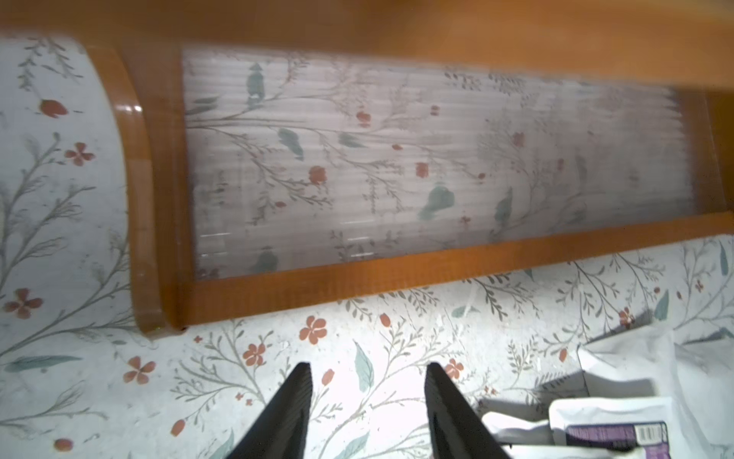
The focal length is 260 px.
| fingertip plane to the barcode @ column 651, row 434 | 0.046m |
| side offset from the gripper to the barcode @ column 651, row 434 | Right by 0.217m |
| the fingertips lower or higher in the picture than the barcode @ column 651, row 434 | Higher |
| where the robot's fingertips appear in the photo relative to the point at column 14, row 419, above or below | Above |
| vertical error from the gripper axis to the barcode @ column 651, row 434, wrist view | Down by 0.130m |
